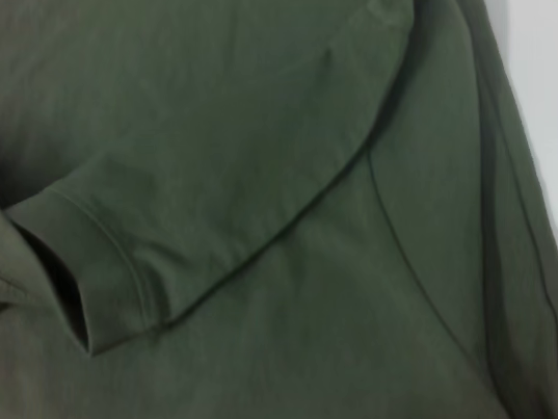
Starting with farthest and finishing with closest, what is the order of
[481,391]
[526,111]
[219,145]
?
[219,145] → [526,111] → [481,391]

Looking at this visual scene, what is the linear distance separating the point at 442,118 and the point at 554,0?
69 mm

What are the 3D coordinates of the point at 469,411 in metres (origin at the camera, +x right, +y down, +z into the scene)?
(0.061, 0.065, 0.203)

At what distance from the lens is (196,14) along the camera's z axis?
328 millimetres

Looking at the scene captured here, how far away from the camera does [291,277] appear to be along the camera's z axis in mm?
243

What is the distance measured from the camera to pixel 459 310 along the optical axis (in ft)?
0.705

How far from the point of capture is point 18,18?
1.311ft

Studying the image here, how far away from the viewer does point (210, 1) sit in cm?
32.7

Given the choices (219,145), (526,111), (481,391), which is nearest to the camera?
(481,391)

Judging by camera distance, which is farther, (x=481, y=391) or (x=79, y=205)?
(x=79, y=205)

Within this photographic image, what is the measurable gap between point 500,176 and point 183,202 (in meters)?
0.128

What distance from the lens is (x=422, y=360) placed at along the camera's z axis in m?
0.214

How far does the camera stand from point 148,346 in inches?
10.27

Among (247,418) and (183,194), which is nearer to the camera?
(247,418)

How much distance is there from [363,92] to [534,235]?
8.4 cm

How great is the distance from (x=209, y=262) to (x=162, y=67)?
122 millimetres

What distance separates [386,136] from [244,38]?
0.323ft

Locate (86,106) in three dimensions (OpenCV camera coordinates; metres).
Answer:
(-0.103, -0.055, 0.340)

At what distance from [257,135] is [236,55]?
0.172 ft

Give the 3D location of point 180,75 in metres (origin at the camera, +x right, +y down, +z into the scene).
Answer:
(-0.049, -0.067, 0.316)

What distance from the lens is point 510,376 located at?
0.204 m

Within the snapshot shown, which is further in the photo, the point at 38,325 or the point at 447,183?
the point at 38,325

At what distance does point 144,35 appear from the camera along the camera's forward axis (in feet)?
1.120
